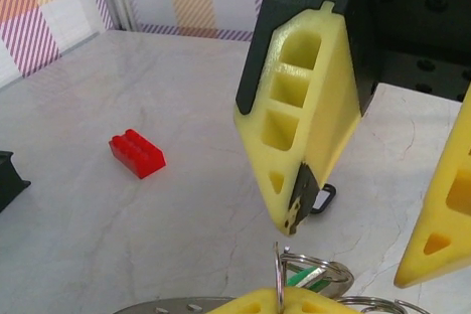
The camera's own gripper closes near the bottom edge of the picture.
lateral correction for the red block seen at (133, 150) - Left.
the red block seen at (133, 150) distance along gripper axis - 31.2 cm.
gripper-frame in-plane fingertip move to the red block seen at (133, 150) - 15.3 cm to the left and 9.9 cm down.
